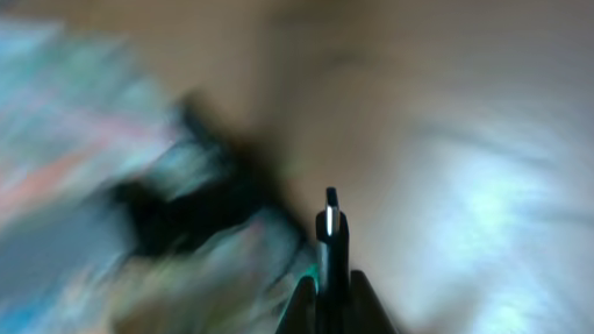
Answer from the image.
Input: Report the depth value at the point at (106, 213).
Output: 33.6cm.
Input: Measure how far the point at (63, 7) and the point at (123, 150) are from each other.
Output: 30.1cm.
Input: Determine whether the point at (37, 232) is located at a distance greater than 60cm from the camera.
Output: No.
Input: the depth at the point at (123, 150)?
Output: 86.2cm.
